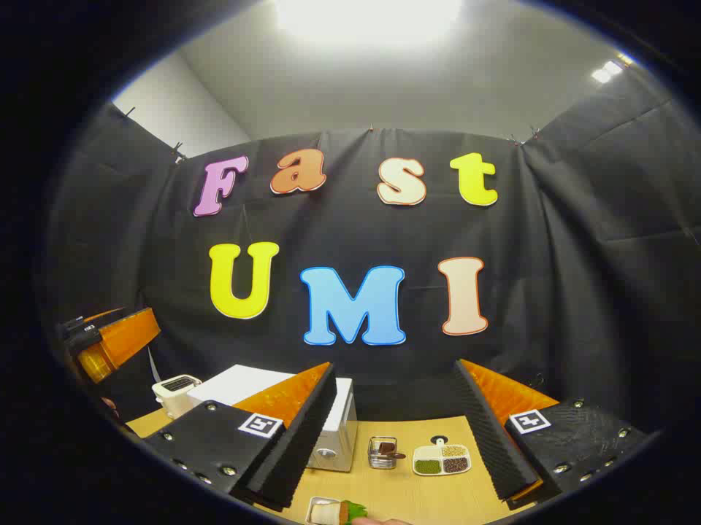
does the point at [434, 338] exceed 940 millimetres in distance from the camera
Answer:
No.
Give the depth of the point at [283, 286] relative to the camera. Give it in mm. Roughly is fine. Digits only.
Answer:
793
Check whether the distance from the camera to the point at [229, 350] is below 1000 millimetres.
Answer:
Yes.
